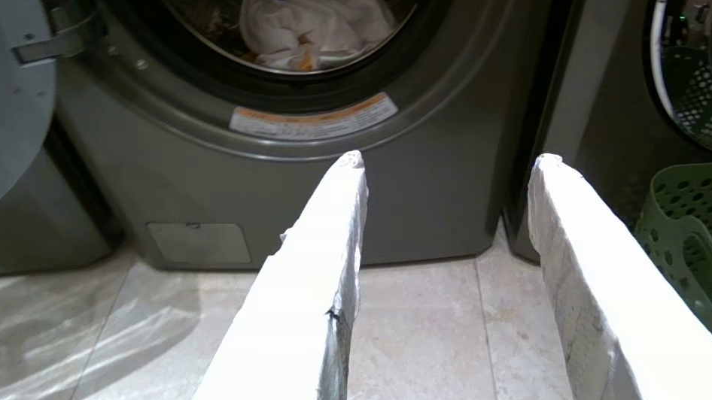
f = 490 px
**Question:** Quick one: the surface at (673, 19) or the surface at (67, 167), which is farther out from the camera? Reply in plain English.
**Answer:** The surface at (67, 167) sits farther back.

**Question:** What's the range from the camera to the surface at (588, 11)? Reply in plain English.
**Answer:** It's about 58.5 centimetres away.

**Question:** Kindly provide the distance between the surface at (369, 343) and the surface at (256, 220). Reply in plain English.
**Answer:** Straight line: 28.3 centimetres.

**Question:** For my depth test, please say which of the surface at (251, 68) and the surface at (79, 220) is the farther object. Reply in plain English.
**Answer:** The surface at (79, 220), by depth.

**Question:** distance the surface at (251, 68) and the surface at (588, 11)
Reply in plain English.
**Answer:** Just about 48.3 centimetres.

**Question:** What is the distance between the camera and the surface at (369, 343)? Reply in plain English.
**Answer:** That's 84.8 centimetres.

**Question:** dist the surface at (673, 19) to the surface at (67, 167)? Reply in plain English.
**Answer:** roughly 90.2 centimetres

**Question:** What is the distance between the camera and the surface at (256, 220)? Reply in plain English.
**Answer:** Depth: 84.3 centimetres.

